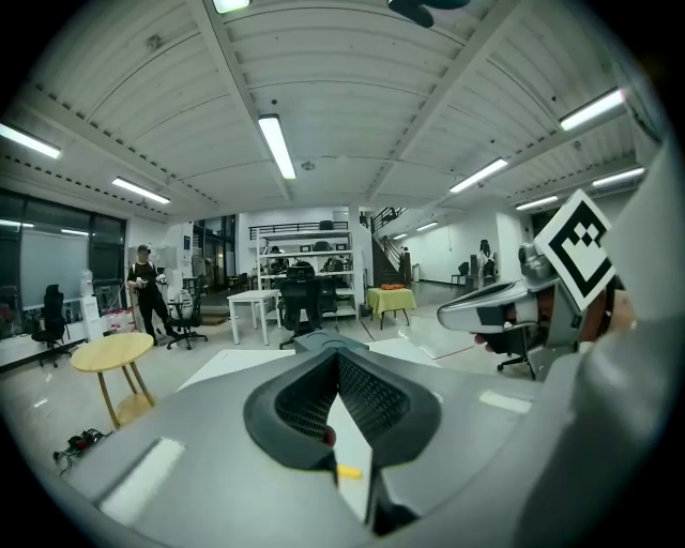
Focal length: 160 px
> distance camera point 459,361
I need it in metres. Roughly is fine.
Around 1.5 m.
> Tell me the distance from the camera to the box lid @ 322,343. I need it in metres. Roughly is fine.
Around 0.5 m.
> Does point 225,143 fall at a range of less than 0.86 m from the camera? (Y/N)
N.
> In three-dimensional space, how far apart are the box lid @ 322,343 and point 226,320? I need it in metres. Roughly is fine.
Around 3.7 m.
> depth of point 406,303
I need it in metres. Roughly is fine.
Around 2.7 m.
> What's the camera depth reading for point 226,320? I need it in metres. Roughly is fine.
Around 3.2 m.
> Between point 422,315 and point 311,215, how much farther out is the latter? I need it in metres. Roughly is fine.
Around 2.2 m.
> Estimate how far from the lens point 421,213 is. I need it in metres. Roughly is fine.
Around 4.7 m.
